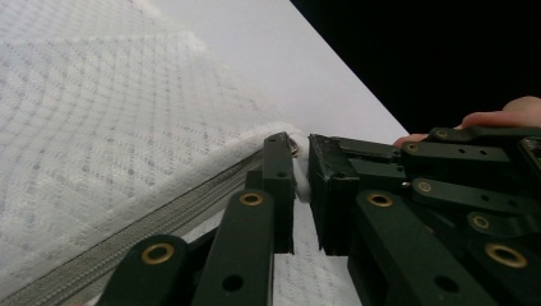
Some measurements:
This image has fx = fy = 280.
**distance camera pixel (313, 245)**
About 16.4 centimeters.

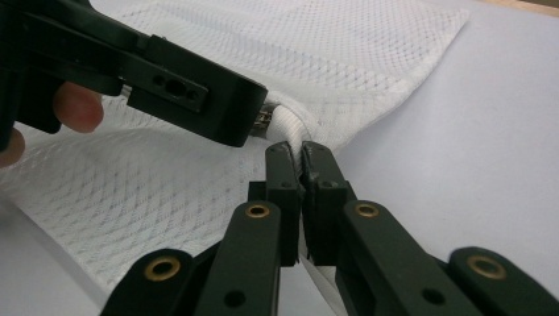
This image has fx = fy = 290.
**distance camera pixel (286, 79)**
About 22.3 centimeters.

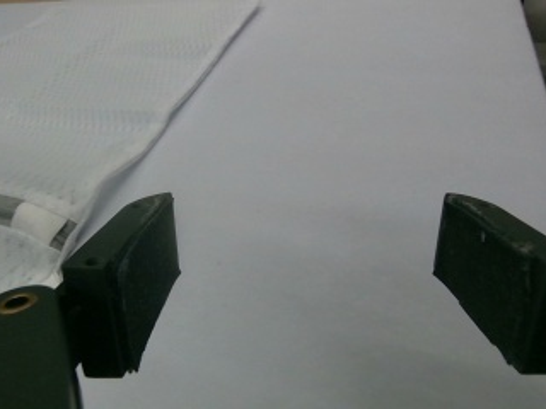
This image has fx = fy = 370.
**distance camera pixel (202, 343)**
About 14.9 centimeters.

